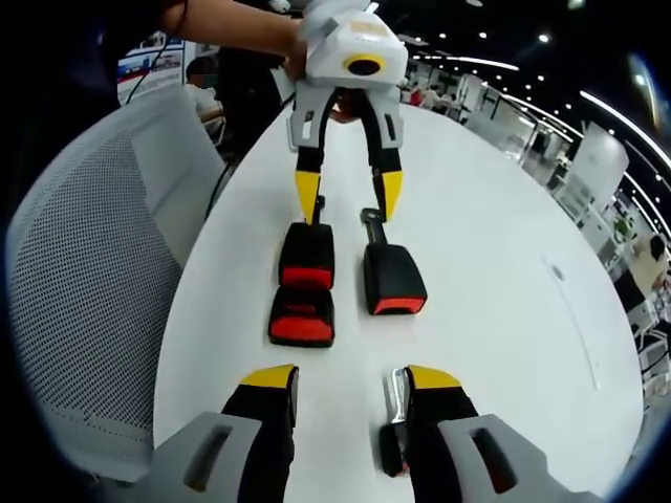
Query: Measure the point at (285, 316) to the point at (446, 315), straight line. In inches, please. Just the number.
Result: 6.2
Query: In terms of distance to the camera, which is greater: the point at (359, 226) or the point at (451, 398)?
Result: point at (359, 226)
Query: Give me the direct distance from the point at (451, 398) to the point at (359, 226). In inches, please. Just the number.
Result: 9.0
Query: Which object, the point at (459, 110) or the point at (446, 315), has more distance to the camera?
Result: point at (459, 110)
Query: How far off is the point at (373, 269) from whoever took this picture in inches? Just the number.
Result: 7.7
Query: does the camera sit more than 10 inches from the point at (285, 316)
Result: No
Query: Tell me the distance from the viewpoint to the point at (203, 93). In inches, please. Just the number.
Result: 40.4
